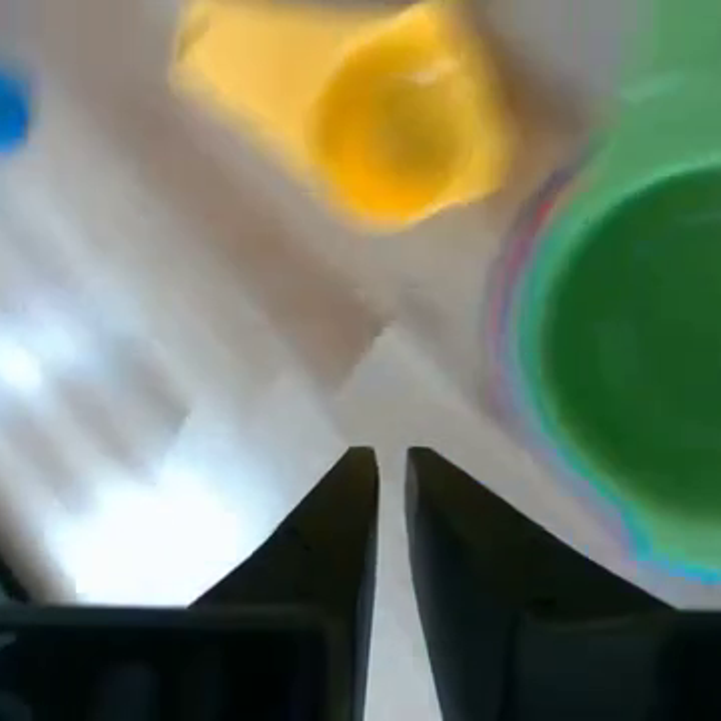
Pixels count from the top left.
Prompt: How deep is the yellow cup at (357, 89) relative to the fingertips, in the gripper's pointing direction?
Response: 103 mm.

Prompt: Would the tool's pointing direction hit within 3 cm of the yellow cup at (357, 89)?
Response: No.

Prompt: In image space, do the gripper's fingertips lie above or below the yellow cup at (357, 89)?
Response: Below.

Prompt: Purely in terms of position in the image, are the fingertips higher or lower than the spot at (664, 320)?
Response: Lower.

